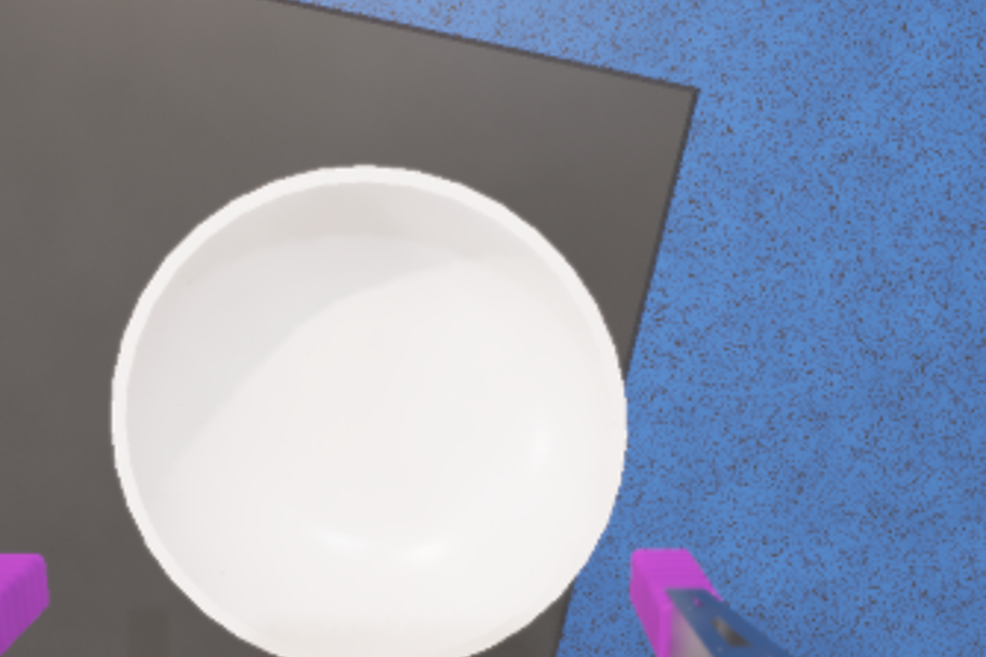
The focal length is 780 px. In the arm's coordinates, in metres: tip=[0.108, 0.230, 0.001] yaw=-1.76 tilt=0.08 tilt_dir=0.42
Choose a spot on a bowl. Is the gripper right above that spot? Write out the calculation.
Bowl: pixel (369, 419)
Spot straight below the gripper: (385, 467)
Offset right in the picture ≈ -0.003 m
Offset up in the picture ≈ 0.012 m
Picture right, in the arm's axes = (cos(yaw), sin(yaw)) = (cos(-1.76), sin(-1.76)) = (-0.188, -0.982)
Picture up, in the arm's axes = (-sin(yaw), cos(yaw)) = (0.982, -0.188)
Move = offset right * picture right + offset up * picture up = -0.003 * (-0.188, -0.982) + 0.012 * (0.982, -0.188) = (0.012, 0.001) m
Target = tip + move = (0.108, 0.230) + (0.012, 0.001) = (0.120, 0.231) m
Length of the move = sqrt(0.012^2 + 0.001^2) = 0.012 m
Lined up (within 0.02 m)? 0.012 < 0.02, so yes
